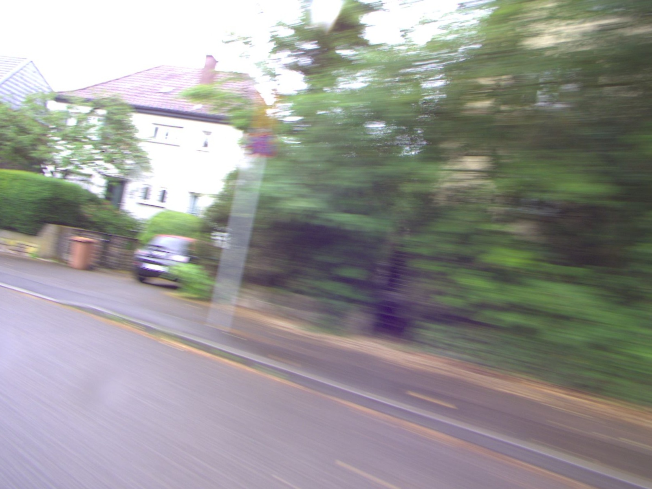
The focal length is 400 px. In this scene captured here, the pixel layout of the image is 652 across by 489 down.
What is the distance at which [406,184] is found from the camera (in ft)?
24.5

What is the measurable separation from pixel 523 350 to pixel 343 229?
373 centimetres

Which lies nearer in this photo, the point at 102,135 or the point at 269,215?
the point at 269,215

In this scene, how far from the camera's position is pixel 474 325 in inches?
262

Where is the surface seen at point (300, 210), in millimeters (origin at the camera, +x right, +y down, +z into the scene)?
(-382, -490, 6130)

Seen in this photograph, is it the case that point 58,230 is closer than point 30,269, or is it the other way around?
point 30,269

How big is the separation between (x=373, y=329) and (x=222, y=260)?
3.80m

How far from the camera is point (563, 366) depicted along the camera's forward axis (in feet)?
19.1

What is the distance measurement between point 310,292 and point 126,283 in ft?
18.4

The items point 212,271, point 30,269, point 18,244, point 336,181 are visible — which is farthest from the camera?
point 18,244

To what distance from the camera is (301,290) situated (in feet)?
26.9

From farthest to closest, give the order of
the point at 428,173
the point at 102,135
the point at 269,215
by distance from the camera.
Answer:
the point at 102,135, the point at 269,215, the point at 428,173

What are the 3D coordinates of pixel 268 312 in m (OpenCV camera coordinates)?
(-1.24, 1.42, 8.68)

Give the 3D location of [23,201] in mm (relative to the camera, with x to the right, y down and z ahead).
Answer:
(-9169, -1239, 12513)

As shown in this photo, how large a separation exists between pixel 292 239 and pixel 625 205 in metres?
6.19

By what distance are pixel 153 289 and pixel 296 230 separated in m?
4.58

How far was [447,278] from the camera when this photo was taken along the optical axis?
21.3ft

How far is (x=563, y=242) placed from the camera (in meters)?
9.68

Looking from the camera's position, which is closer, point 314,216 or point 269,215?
point 314,216

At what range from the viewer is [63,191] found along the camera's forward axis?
41.2 ft

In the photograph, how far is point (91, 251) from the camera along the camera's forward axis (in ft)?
40.0

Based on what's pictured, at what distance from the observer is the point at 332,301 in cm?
751

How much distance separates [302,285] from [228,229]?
2.21 meters
